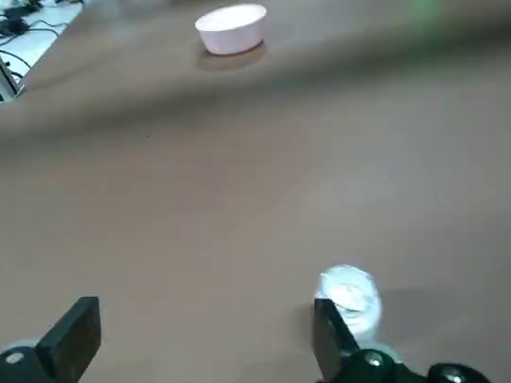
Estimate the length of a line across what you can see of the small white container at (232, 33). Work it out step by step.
Physical size: about 10.1 cm
Edges: (201, 36), (262, 24)
Apparent size = sqrt((262 - 201)^2 + (36 - 24)^2) = 62 px
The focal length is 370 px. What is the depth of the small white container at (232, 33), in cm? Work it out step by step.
Distance from the camera = focal length * physical size / apparent size = 370 * 10.1 / 62 = 60.3 cm
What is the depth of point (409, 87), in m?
0.421
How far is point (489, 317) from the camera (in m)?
0.213
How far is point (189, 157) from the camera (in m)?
0.399
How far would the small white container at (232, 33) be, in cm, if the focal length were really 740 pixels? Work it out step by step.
Distance from the camera = focal length * physical size / apparent size = 740 * 10.1 / 62 = 120.5 cm
